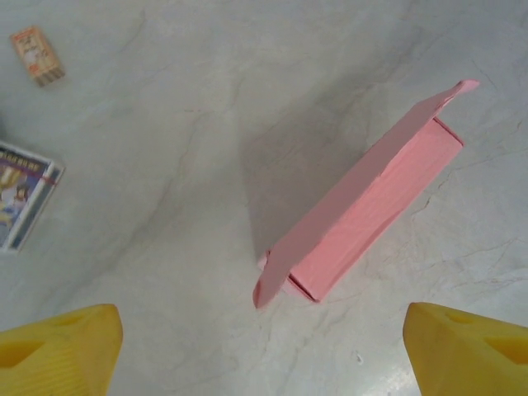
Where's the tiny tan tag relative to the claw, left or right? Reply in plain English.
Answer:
The tiny tan tag lies to the gripper's left.
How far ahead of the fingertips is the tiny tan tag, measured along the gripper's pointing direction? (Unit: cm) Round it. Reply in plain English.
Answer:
For the fingertips to be even with the tiny tan tag, the arm must advance 29 cm.
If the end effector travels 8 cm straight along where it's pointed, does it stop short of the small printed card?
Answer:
yes
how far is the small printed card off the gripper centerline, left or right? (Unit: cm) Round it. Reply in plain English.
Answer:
To line the gripper up with the small printed card, it needs to move 21 cm left.
